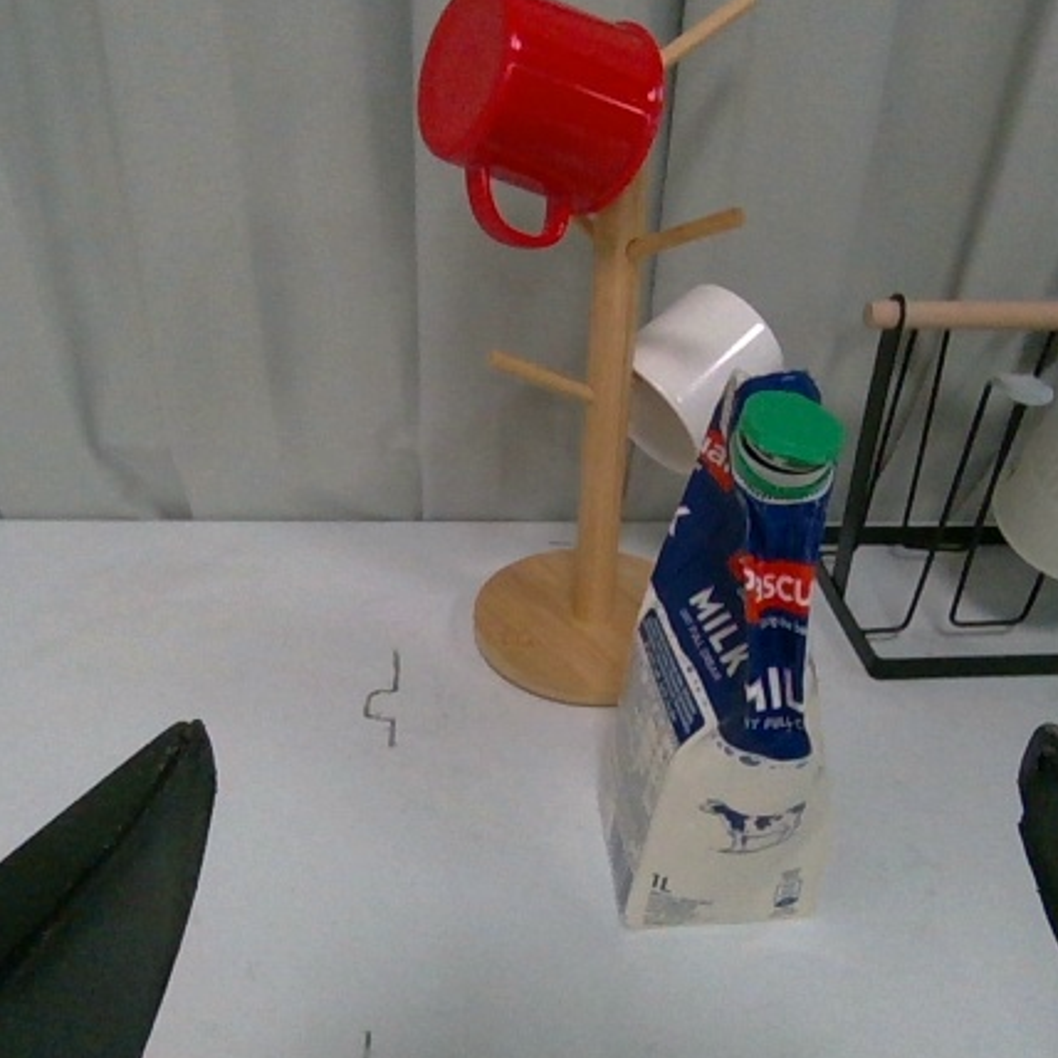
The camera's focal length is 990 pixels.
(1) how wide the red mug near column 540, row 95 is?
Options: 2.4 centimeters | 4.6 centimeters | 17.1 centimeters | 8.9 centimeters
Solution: 8.9 centimeters
